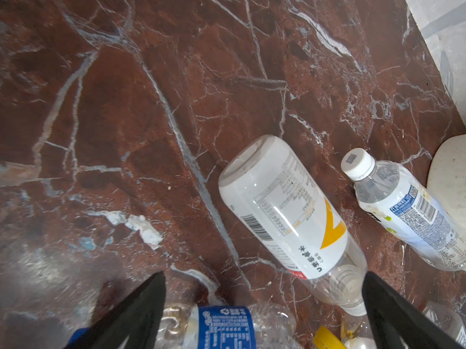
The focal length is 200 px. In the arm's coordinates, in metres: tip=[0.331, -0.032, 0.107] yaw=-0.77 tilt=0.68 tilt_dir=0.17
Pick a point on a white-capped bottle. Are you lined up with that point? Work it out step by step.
White-capped bottle: at (271, 192)
Where the gripper would land if lowered straight down: (215, 237)
Offset right in the picture ≈ 0.021 m
Offset up in the picture ≈ 0.040 m
Picture right, in the arm's axes = (cos(yaw), sin(yaw)) = (cos(-0.77), sin(-0.77)) = (0.718, -0.696)
Picture up, in the arm's axes = (-sin(yaw), cos(yaw)) = (0.696, 0.718)
Move = offset right * picture right + offset up * picture up = 0.021 * (0.718, -0.696) + 0.040 * (0.696, 0.718) = (0.043, 0.014) m
New position = tip + move = (0.331, -0.032) + (0.043, 0.014) = (0.374, -0.018) m
Length of the move = sqrt(0.043^2 + 0.014^2) = 0.045 m
Lined up (within 0.02 m)? 0.045 >= 0.02, so no
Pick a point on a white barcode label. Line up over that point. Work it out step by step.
White barcode label: at (249, 219)
Where the gripper would land if lowered straight down: (215, 237)
Offset right in the picture ≈ 0.013 m
Offset up in the picture ≈ 0.021 m
Picture right, in the arm's axes = (cos(yaw), sin(yaw)) = (cos(-0.77), sin(-0.77)) = (0.718, -0.696)
Picture up, in the arm's axes = (-sin(yaw), cos(yaw)) = (0.696, 0.718)
Move = offset right * picture right + offset up * picture up = 0.013 * (0.718, -0.696) + 0.021 * (0.696, 0.718) = (0.024, 0.006) m
New position = tip + move = (0.331, -0.032) + (0.024, 0.006) = (0.355, -0.026) m
Length of the move = sqrt(0.024^2 + 0.006^2) = 0.025 m
Lined up to begin with (within 0.02 m)? 0.025 >= 0.02, so no
